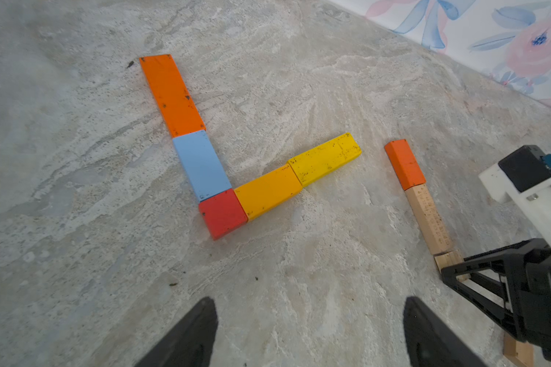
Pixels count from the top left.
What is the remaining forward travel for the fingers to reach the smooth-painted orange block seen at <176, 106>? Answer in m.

0.165 meters

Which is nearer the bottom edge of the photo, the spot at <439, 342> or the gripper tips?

the spot at <439, 342>

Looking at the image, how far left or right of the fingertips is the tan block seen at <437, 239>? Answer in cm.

14.2 centimeters to the right

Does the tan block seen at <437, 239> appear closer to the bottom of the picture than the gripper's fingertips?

no

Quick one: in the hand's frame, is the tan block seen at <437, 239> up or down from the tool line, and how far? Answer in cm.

10.6 centimeters down

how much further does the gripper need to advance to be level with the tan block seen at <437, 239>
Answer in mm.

152 millimeters

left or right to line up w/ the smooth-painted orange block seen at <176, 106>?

left

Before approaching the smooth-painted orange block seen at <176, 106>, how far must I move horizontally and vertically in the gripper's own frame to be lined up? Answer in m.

0.125 meters to the left, then 0.032 meters up

